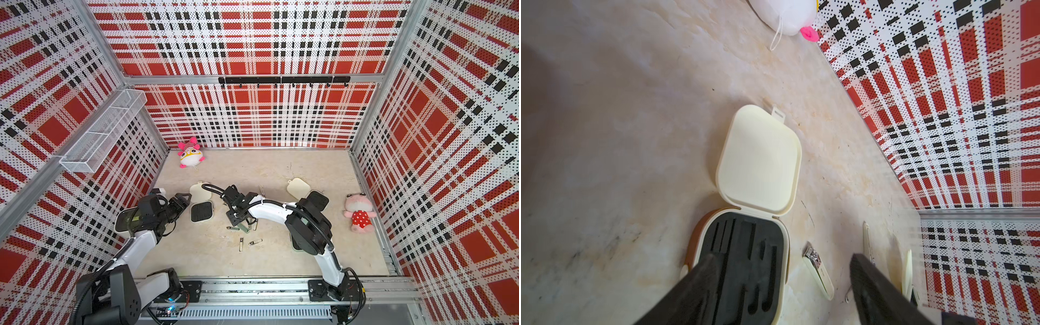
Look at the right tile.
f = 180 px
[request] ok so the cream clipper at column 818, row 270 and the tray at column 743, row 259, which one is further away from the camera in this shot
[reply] cream clipper
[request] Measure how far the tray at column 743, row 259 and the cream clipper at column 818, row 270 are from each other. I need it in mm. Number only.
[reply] 130
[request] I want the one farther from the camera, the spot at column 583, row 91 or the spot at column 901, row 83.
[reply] spot at column 901, row 83
